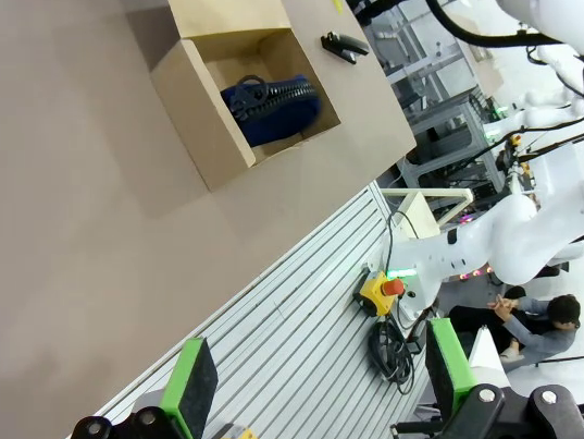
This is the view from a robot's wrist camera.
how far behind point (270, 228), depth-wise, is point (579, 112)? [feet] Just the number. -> 4
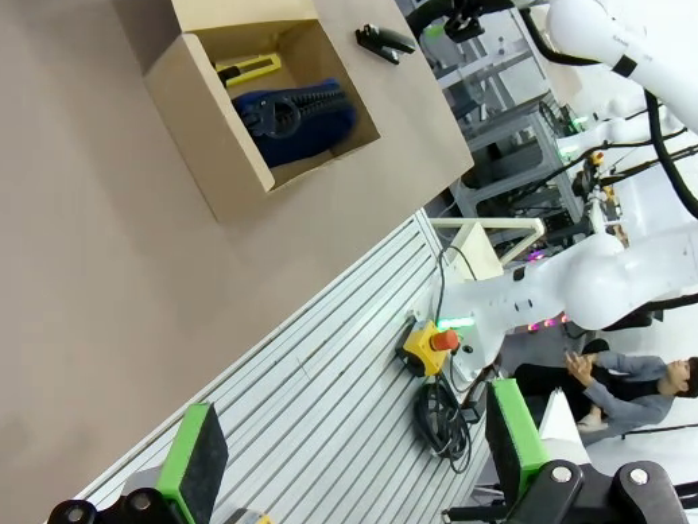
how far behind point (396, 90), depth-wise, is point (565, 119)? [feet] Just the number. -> 6
